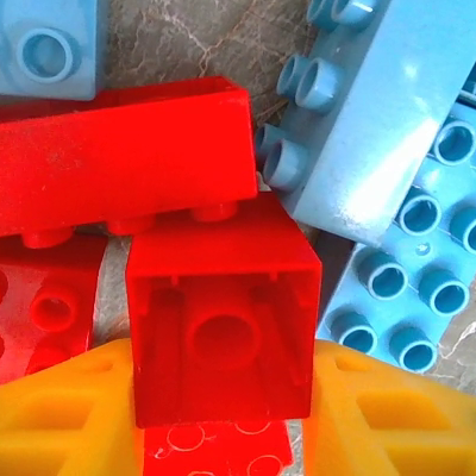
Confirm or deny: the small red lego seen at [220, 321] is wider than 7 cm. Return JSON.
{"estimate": false}
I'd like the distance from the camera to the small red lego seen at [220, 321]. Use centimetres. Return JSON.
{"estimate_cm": 8.4}
